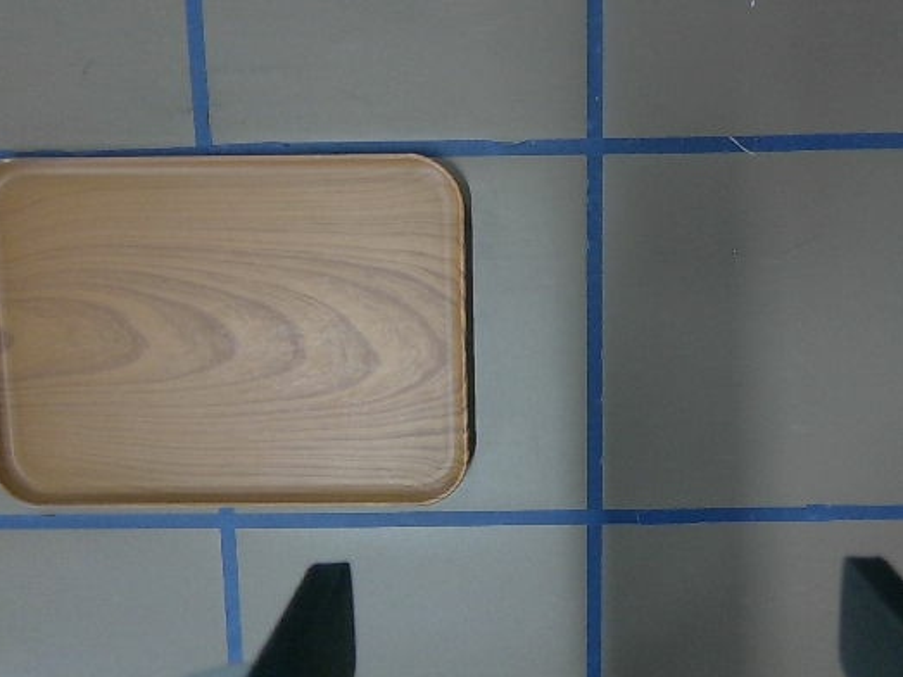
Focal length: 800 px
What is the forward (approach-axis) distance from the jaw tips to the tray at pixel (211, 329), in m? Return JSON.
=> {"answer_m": 0.351}
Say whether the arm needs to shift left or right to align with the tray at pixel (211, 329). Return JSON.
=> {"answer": "left"}
